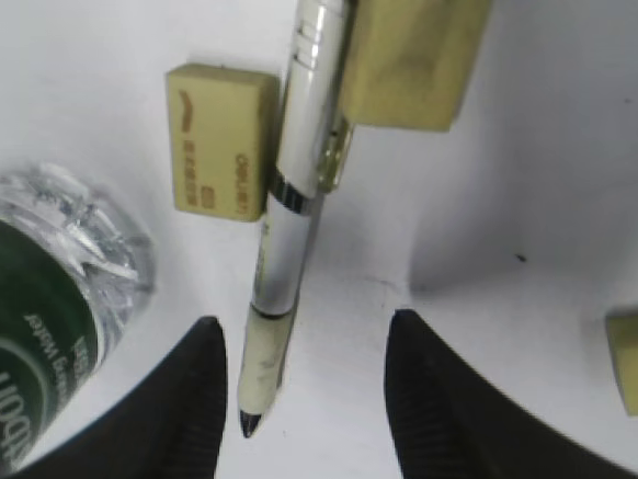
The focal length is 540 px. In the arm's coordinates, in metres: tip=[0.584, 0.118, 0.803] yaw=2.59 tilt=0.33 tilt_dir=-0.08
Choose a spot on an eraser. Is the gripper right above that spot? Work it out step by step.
Eraser: pixel (223, 109)
Going straight down, the gripper lands at: (333, 288)
Gap right in the picture: about -0.023 m
Gap up in the picture: about 0.049 m
Picture right, in the arm's axes = (cos(yaw), sin(yaw)) = (cos(2.59), sin(2.59)) = (-0.852, 0.524)
Picture up, in the arm's axes = (-sin(yaw), cos(yaw)) = (-0.524, -0.852)
Move = gap right * picture right + gap up * picture up = -0.023 * (-0.852, 0.524) + 0.049 * (-0.524, -0.852) = (-0.006, -0.054) m
Target = tip + move = (0.584, 0.118) + (-0.006, -0.054) = (0.578, 0.064) m
Distance to move = sqrt((-0.006)^2 + (-0.054)^2) = 0.054 m
Lined up (within 0.02 m)? 0.054 >= 0.02, so no
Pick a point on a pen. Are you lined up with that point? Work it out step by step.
Pen: pixel (322, 19)
Going straight down, the gripper lands at: (333, 288)
Gap right in the picture: about -0.003 m
Gap up in the picture: about 0.068 m
Picture right, in the arm's axes = (cos(yaw), sin(yaw)) = (cos(2.59), sin(2.59)) = (-0.852, 0.524)
Picture up, in the arm's axes = (-sin(yaw), cos(yaw)) = (-0.524, -0.852)
Move = gap right * picture right + gap up * picture up = -0.003 * (-0.852, 0.524) + 0.068 * (-0.524, -0.852) = (-0.033, -0.060) m
Target = tip + move = (0.584, 0.118) + (-0.033, -0.060) = (0.551, 0.058) m
Distance to move = sqrt((-0.033)^2 + (-0.060)^2) = 0.068 m
Lined up (within 0.02 m)? 0.068 >= 0.02, so no
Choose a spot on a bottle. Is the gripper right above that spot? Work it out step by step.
Bottle: pixel (57, 263)
Going straight down, the gripper lands at: (333, 288)
Gap right in the picture: about -0.058 m
Gap up in the picture: about 0.016 m
Picture right, in the arm's axes = (cos(yaw), sin(yaw)) = (cos(2.59), sin(2.59)) = (-0.852, 0.524)
Picture up, in the arm's axes = (-sin(yaw), cos(yaw)) = (-0.524, -0.852)
Move = gap right * picture right + gap up * picture up = -0.058 * (-0.852, 0.524) + 0.016 * (-0.524, -0.852) = (0.041, -0.044) m
Target = tip + move = (0.584, 0.118) + (0.041, -0.044) = (0.625, 0.074) m
Distance to move = sqrt(0.041^2 + (-0.044)^2) = 0.060 m
Lined up (within 0.02 m)? 0.060 >= 0.02, so no
